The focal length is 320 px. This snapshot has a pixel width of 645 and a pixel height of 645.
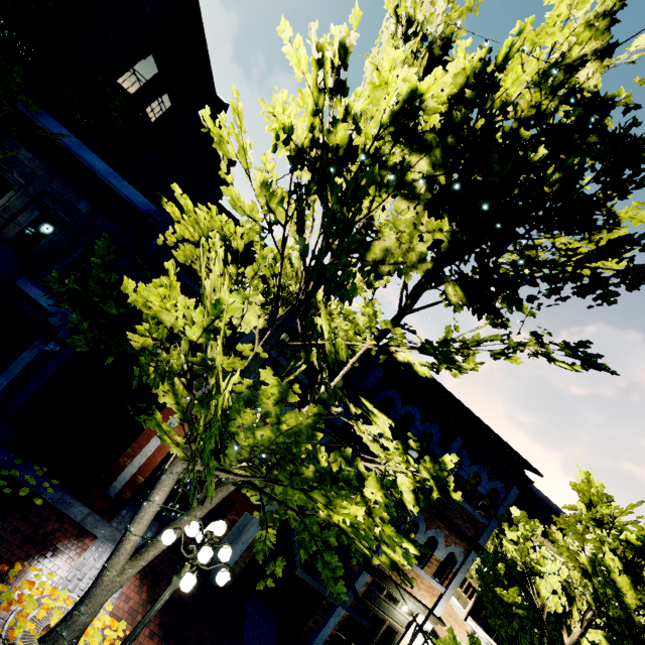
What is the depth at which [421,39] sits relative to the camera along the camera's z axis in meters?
6.94

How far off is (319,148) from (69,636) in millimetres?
9540

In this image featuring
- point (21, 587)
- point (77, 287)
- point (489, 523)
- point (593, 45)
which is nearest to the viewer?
point (77, 287)

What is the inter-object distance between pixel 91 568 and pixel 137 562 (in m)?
2.69

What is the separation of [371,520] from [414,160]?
5582mm

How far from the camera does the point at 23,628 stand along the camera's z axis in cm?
587

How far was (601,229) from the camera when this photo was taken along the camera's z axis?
8.02 metres

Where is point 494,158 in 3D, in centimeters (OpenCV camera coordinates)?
(292, -278, 547)

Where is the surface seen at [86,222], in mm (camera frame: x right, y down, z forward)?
(-7122, -3022, 9719)

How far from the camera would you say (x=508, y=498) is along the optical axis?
12117 millimetres

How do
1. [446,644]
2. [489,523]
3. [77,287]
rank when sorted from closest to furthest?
[77,287]
[446,644]
[489,523]

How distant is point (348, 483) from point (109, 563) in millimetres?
7255

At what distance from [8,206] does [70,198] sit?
1.59 meters

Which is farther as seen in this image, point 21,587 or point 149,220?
point 149,220

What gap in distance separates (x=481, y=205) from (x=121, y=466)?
41.0 feet

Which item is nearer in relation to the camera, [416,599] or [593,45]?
[593,45]

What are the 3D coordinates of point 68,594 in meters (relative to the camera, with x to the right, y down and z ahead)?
(-5.43, 5.80, 6.88)

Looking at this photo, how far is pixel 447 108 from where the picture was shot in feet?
18.2

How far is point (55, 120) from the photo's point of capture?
10.6m

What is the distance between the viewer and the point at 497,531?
30484 mm

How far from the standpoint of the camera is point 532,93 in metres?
6.41

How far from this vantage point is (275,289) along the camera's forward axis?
8.33m

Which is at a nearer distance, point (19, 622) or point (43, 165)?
point (19, 622)
